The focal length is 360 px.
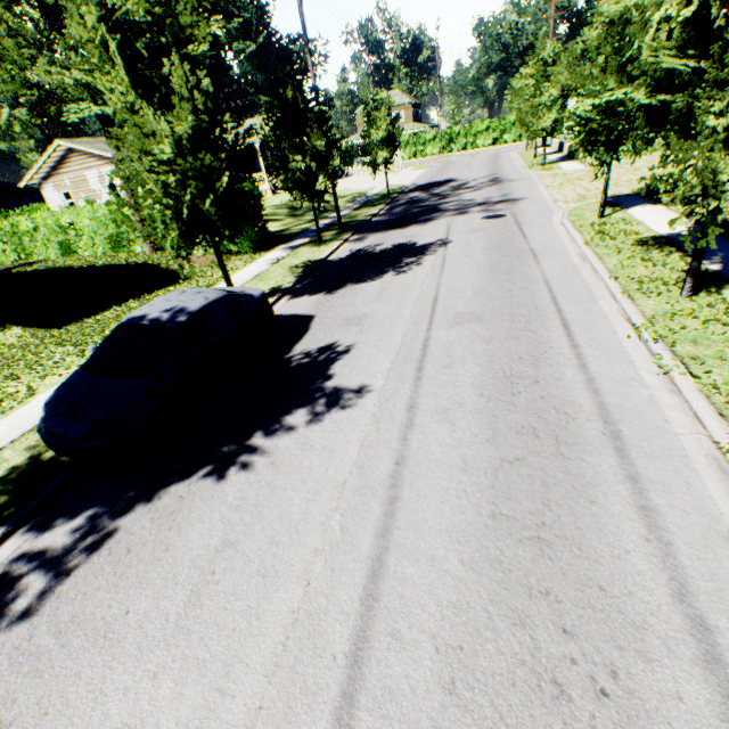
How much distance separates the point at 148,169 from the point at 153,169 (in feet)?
0.33

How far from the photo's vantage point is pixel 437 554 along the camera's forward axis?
3.80m

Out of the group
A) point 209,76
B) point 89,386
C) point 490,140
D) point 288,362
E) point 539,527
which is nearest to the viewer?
point 539,527

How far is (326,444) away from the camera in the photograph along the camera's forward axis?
5.46 m

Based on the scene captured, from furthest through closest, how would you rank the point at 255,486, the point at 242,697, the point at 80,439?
the point at 80,439 > the point at 255,486 > the point at 242,697

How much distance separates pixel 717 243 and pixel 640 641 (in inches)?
426

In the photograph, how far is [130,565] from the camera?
426cm

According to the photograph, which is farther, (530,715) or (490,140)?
(490,140)

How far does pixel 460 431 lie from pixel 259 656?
3483 millimetres

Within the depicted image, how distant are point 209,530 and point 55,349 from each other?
31.5 feet

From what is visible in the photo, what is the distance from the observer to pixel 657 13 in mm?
5152

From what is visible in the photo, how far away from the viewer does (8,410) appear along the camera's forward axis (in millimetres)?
7816

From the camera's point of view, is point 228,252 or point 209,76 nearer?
point 228,252

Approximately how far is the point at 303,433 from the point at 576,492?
3.76 meters

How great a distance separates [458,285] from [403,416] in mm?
5555

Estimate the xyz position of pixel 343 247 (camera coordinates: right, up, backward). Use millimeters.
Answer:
(-913, 5057, -15789)

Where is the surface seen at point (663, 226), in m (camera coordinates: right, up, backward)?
(9.17, 4.24, -11.18)

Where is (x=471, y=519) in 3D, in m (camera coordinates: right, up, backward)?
(1.19, -1.73, -4.06)

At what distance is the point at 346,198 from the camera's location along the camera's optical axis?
29.4 meters

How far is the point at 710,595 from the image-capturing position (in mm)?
3135

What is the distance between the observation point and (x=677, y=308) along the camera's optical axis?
6984mm

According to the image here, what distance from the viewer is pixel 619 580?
3336mm

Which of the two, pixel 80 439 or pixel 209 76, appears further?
pixel 209 76
